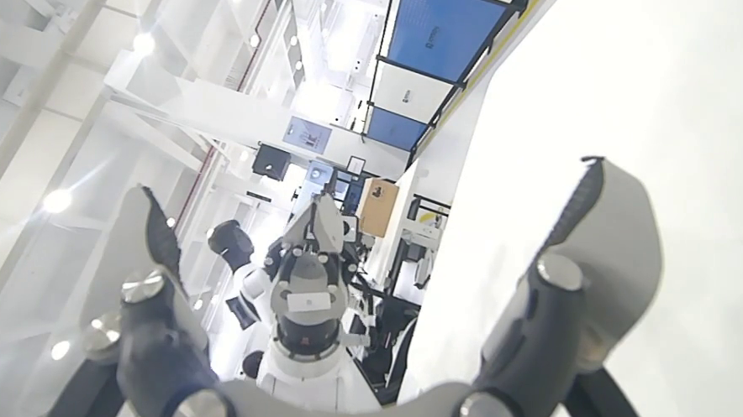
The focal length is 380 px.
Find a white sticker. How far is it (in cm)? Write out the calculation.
Pixel: (318, 298)
Opposite edges: (288, 302), (331, 300)
Apparent size = √((331 − 288)² + (302 − 300)²) = 43 px
Physical size ≈ 4.3 cm
Depth = focal length × physical size / apparent size = 380 × 4.3 / 43 = 38.0 cm
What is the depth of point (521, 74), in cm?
60.1
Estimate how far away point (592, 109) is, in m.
0.354
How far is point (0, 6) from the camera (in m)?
4.150
